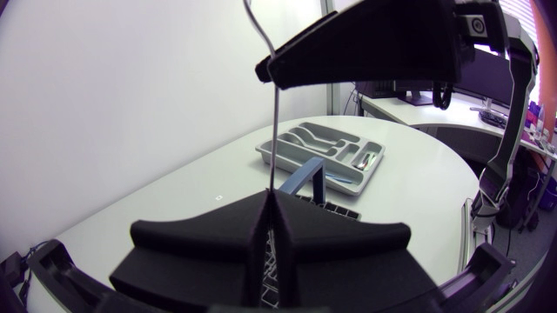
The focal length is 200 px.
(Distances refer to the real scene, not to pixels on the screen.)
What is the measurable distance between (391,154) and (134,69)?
91.7cm

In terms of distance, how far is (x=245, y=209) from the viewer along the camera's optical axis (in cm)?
6.8

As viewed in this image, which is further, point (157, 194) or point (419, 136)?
point (419, 136)

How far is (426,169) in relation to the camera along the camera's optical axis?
19.34 inches

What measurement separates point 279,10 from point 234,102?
1.866 feet

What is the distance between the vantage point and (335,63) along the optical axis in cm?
7.3

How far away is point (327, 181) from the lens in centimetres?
47.9

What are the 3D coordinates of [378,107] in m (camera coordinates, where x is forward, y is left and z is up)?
(1.114, -0.688, 0.220)

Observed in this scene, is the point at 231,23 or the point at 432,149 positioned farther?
the point at 231,23

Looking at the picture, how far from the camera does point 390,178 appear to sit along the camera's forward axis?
49.4cm

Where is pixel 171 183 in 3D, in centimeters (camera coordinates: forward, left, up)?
(60.1, 33.7, -14.0)

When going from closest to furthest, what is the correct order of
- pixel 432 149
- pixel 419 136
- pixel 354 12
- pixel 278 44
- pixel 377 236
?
pixel 377 236 → pixel 354 12 → pixel 432 149 → pixel 419 136 → pixel 278 44

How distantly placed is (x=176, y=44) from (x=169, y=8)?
14.8 centimetres

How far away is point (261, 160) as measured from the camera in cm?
68.0

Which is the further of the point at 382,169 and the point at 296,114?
the point at 296,114

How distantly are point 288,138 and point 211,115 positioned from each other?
1.056 ft

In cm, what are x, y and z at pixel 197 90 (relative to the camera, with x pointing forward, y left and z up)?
(69.6, 27.4, 19.3)

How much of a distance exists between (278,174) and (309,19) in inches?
40.47

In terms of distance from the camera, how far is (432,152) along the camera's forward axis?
1.855 feet

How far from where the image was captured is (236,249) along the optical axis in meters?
0.038

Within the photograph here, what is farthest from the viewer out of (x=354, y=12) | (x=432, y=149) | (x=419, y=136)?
(x=419, y=136)

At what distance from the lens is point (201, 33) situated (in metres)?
0.638

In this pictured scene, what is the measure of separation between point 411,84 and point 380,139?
2.222ft
